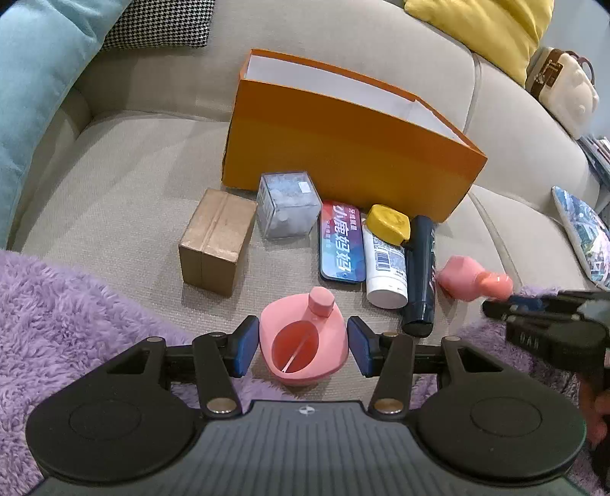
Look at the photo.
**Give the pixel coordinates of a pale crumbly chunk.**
Not in view.

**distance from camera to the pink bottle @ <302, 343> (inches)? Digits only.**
5.5

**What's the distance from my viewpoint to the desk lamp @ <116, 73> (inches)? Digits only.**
Not in the image.

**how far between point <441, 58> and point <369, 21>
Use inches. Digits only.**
6.0

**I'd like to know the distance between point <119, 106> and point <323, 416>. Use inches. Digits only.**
19.3

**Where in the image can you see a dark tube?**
<419, 275>

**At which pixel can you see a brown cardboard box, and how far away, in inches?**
<217, 240>, 7.0 inches

